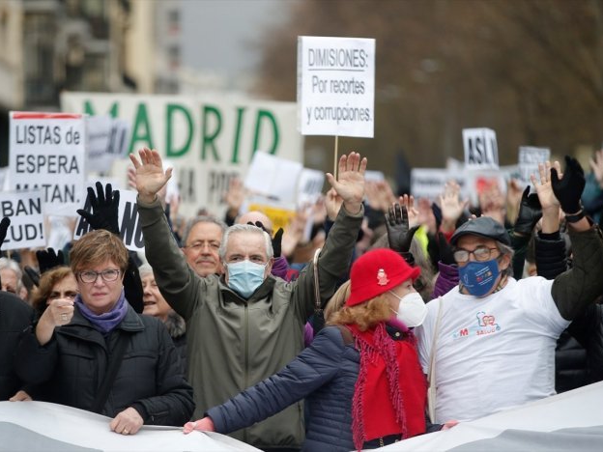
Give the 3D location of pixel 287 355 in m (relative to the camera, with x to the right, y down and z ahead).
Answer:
(-0.06, 0.58, 11.97)

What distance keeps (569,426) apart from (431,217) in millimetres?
10901

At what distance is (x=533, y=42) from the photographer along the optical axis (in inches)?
2586

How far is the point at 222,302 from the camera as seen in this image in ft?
40.0

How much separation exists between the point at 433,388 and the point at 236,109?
18243mm

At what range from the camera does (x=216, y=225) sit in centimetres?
1504

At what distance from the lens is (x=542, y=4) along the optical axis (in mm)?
61089

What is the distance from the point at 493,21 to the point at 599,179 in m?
47.4

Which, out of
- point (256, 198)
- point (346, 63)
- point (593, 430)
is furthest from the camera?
point (256, 198)

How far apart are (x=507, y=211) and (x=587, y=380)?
10.8m

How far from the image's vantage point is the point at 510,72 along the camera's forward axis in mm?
70992

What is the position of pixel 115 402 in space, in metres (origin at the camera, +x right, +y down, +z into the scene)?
(-0.77, 0.73, 11.12)

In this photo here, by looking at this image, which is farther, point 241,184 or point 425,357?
point 241,184

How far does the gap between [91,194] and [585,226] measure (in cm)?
351

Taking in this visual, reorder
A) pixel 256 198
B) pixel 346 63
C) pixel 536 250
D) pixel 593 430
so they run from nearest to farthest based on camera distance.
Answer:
pixel 593 430 → pixel 536 250 → pixel 346 63 → pixel 256 198

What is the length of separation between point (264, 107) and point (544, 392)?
18.0 meters

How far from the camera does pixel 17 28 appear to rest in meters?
78.5

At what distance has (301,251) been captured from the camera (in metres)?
19.2

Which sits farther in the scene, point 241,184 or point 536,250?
point 241,184

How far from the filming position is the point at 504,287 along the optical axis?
1151cm

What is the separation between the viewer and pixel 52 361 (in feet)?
35.4

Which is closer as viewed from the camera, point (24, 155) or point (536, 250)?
point (536, 250)

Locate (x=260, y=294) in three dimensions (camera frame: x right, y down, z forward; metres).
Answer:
(-0.19, 0.31, 12.19)
